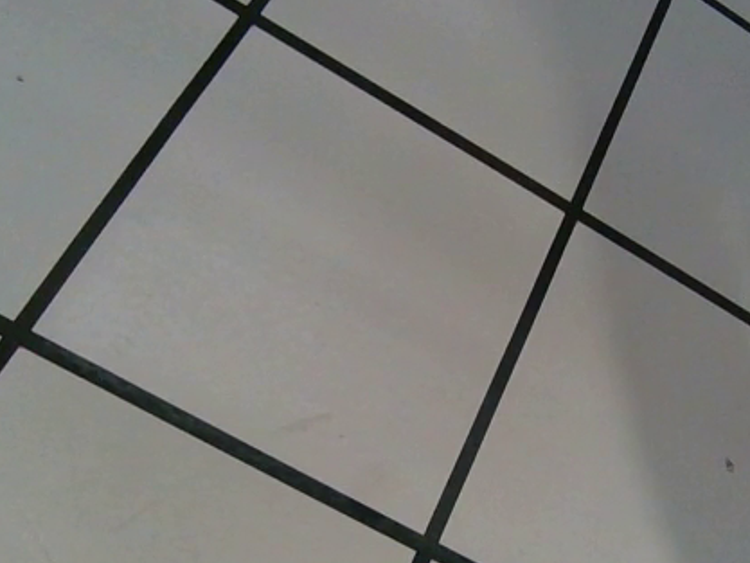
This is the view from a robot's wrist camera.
Tell me if one of the tiles would slide into a 5 inches opening without touching the sides. Answer: yep
